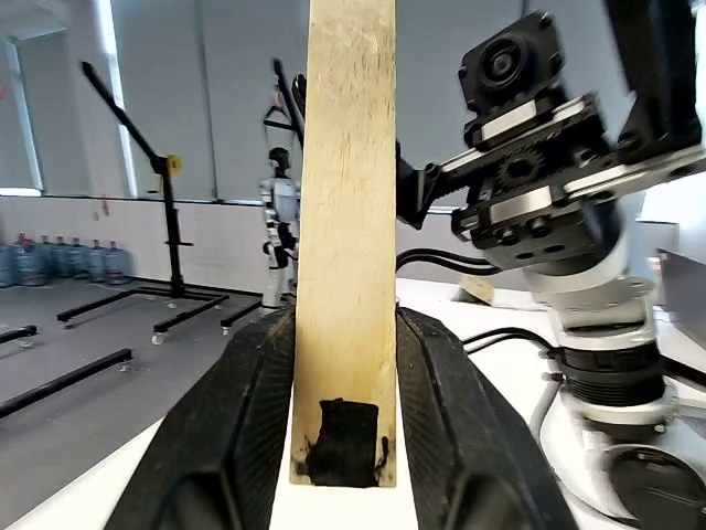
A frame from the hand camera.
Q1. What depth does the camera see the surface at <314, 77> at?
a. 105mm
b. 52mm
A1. a

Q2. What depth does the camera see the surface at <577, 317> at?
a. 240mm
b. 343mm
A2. a

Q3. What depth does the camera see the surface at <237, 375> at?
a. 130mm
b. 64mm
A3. b

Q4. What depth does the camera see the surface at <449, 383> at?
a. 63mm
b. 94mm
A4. a

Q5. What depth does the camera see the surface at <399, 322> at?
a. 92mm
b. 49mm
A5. a

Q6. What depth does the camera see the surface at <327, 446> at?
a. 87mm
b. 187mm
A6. a

